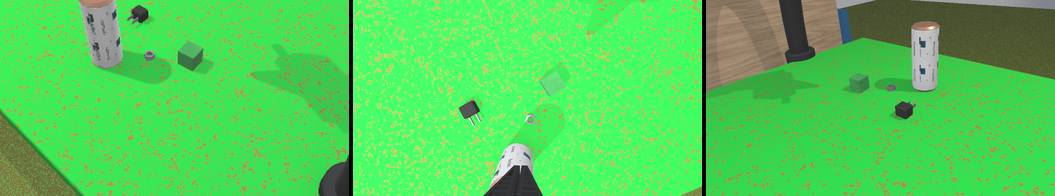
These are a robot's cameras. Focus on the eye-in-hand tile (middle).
To bring the tool in line with the can, nudge it left.
Seen from the wrist camera, the cube is offset from the fingertips by four centimetres right.
The left/right gap between the gripper fingers and the plug measures ten centimetres left.
The vertical component of the plug's offset from the gripper axis, in the wrist image, is one centimetre up.
In the pointing direction, the distance still to close between the jaws and the plug is twenty centimetres.
The nut sits twenty-one centimetres from the gripper's fingertips.
